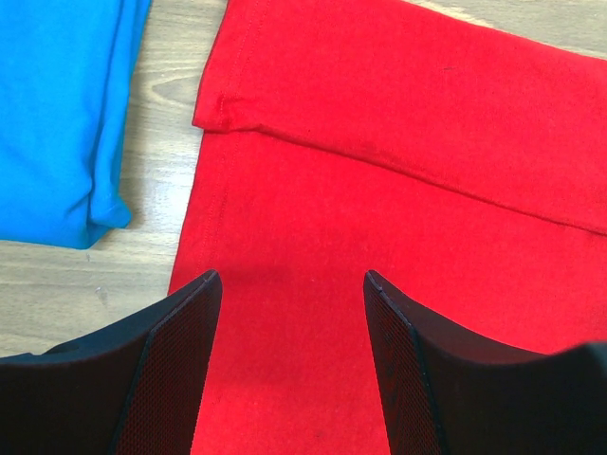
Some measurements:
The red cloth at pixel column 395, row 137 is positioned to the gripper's right.
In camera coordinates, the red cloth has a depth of 9.2 inches.
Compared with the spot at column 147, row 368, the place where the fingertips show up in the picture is higher.
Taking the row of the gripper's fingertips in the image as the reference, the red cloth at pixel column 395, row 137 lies above it.
